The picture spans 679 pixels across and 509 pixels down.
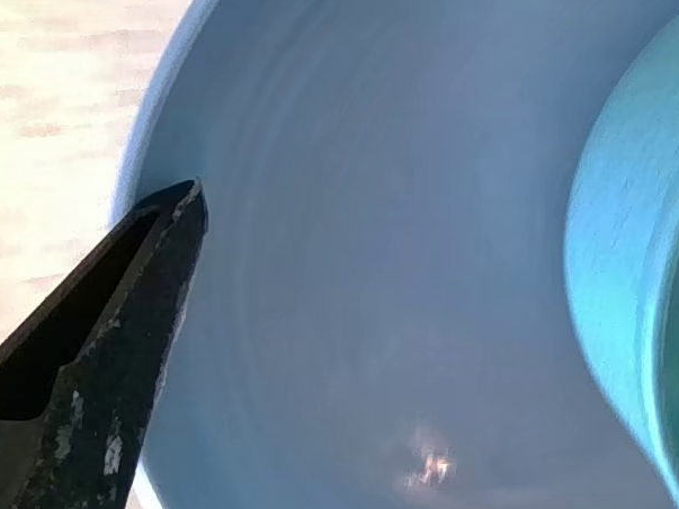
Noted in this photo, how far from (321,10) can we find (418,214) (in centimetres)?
4.7

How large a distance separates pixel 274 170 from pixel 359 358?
0.047 m

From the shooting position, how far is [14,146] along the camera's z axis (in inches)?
5.95

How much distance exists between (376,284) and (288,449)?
4.2cm

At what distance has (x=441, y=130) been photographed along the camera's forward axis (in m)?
0.156

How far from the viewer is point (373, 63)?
5.91 inches

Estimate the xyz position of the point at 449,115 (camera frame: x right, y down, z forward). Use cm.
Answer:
(2.4, -3.0, 15.5)

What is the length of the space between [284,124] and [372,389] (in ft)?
0.206

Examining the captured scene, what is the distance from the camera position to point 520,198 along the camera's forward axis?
0.530 feet

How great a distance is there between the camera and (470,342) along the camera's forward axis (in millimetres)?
169

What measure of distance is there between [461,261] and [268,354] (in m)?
0.047

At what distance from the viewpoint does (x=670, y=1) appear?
149mm

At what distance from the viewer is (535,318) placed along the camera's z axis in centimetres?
16.9

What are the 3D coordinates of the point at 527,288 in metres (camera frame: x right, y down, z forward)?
(0.044, 0.008, 0.167)

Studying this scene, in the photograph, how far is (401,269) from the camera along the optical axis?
0.535 ft

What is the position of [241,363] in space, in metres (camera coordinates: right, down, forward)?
(-0.021, 0.023, 0.160)

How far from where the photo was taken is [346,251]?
160mm

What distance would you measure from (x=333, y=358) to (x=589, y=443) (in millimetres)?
69
